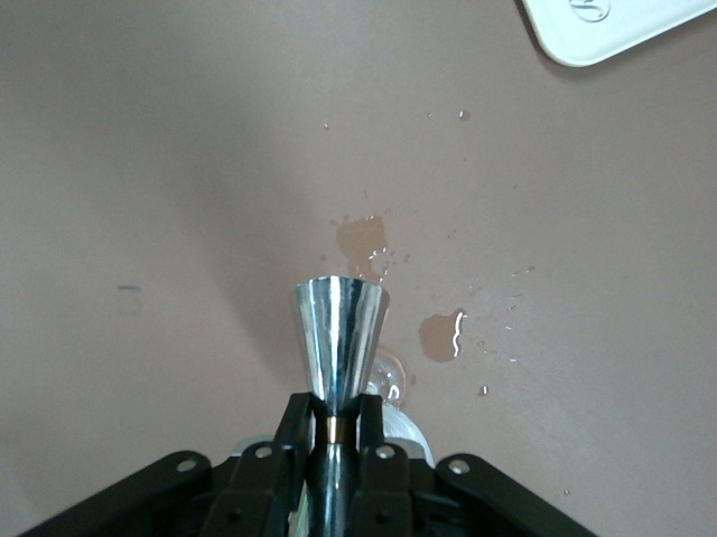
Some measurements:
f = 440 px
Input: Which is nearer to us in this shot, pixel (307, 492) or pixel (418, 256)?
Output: Pixel (307, 492).
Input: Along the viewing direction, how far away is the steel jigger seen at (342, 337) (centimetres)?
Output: 15.5 cm.
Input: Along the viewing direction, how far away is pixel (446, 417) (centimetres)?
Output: 36.0 cm.
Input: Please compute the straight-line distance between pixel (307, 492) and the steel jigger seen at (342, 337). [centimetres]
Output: 5.1 cm.
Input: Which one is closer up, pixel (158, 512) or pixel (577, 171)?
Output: Pixel (158, 512).
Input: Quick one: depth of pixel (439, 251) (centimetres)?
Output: 34.9 cm.
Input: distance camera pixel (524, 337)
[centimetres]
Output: 35.2 cm.
